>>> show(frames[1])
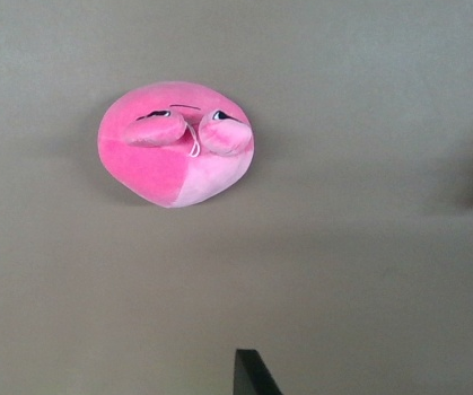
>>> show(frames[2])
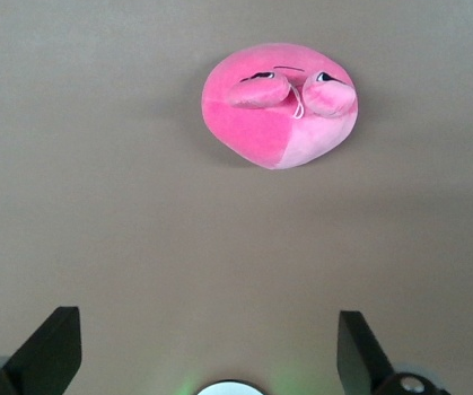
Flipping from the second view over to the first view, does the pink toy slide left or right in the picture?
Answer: Left
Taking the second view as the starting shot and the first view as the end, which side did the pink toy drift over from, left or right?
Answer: Right
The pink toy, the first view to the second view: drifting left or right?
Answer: Right
